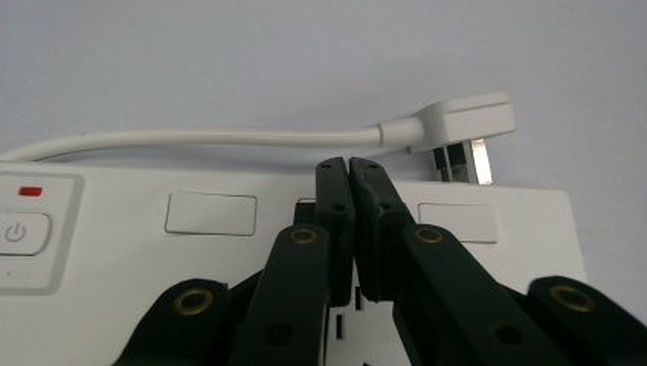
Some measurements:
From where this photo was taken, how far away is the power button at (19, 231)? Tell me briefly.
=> From the viewpoint of this photo, the power button at (19, 231) is 4.1 inches away.
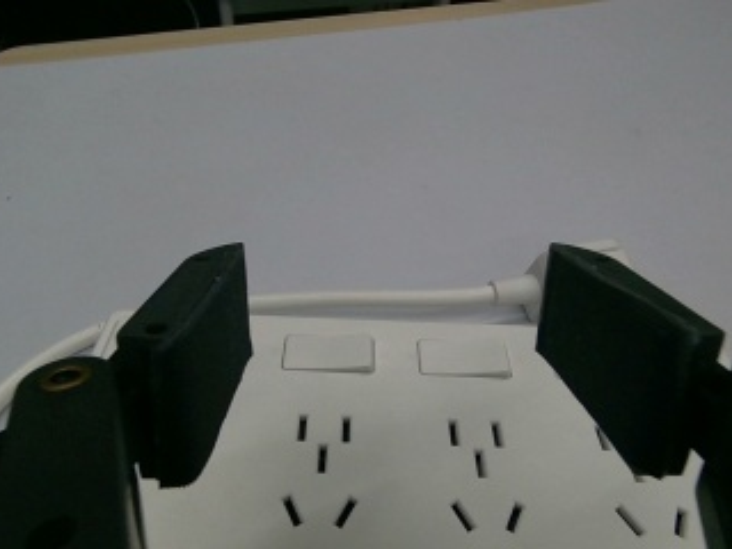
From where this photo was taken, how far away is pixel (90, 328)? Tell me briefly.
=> From the viewpoint of this photo, pixel (90, 328) is 7.5 inches away.
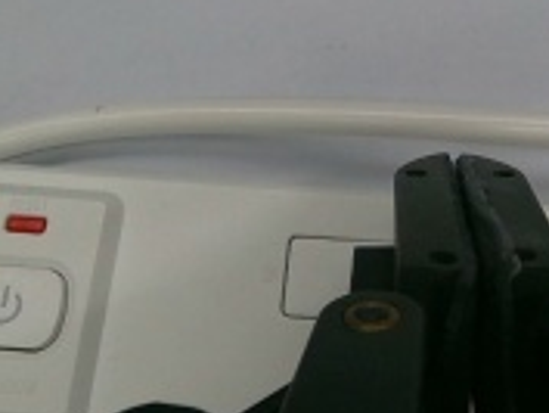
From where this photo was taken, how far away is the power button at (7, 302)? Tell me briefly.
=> From the viewpoint of this photo, the power button at (7, 302) is 4.6 inches away.
